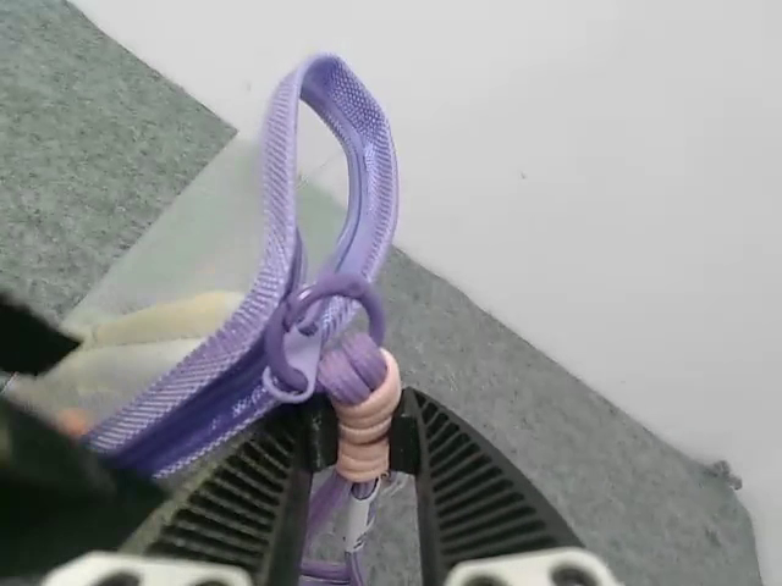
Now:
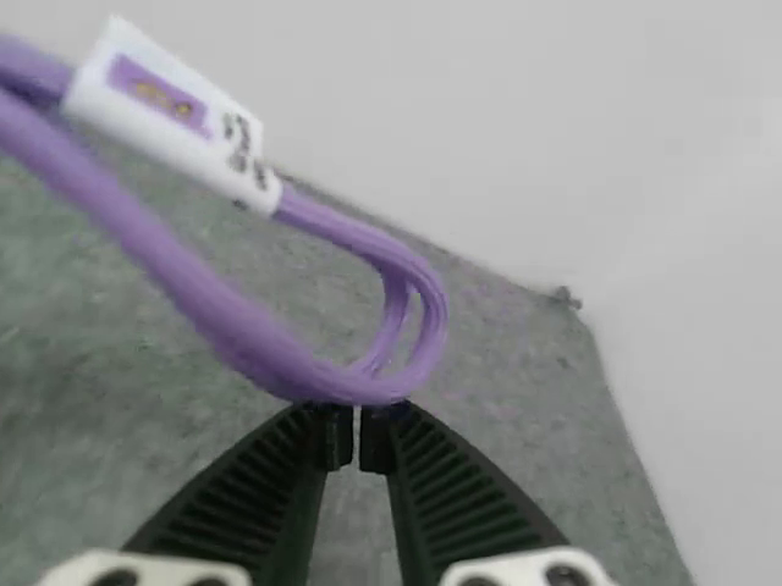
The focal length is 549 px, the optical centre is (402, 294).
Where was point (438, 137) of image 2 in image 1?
[615, 300]
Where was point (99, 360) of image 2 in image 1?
hidden
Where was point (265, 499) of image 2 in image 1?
on the gripper
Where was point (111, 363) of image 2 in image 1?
hidden
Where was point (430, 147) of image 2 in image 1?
[607, 307]
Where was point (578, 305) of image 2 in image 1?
[737, 485]
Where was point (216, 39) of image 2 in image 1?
[455, 206]
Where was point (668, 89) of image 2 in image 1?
out of view
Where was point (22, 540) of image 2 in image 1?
hidden
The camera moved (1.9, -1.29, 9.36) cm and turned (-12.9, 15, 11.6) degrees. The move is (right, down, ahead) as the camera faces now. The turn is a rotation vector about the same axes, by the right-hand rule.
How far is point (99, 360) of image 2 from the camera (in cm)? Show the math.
Same point in image 1: hidden, so can't triangulate
Depth by eye ~ 26.6 cm
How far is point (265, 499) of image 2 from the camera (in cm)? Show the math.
Same point in image 1: it moves with the camera, so can't triangulate
Depth by eye ~ 8.9 cm
